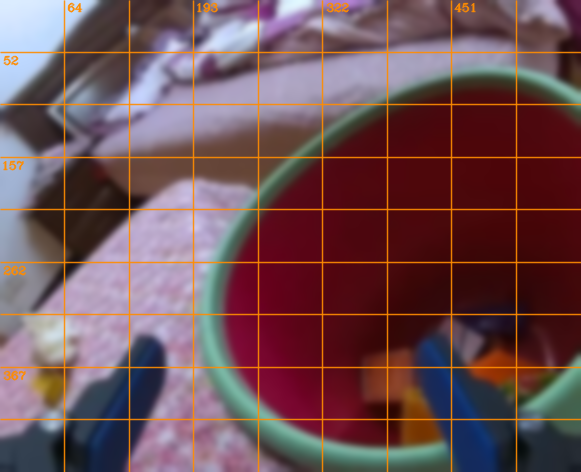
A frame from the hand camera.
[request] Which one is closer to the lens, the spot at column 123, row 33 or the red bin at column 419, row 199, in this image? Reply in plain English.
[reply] That would be the red bin at column 419, row 199.
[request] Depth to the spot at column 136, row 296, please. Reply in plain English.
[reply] The camera is 34.2 centimeters from the spot at column 136, row 296.
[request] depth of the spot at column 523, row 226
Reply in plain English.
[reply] That's 27.5 centimeters.
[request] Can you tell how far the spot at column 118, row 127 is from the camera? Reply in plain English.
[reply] Depth: 182.0 centimeters.
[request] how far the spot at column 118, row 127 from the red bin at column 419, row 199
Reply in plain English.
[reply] Around 185.9 centimeters.
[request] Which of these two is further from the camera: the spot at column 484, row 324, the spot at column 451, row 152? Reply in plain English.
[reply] Probably the spot at column 484, row 324.
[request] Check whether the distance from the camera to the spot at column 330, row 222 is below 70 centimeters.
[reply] Yes
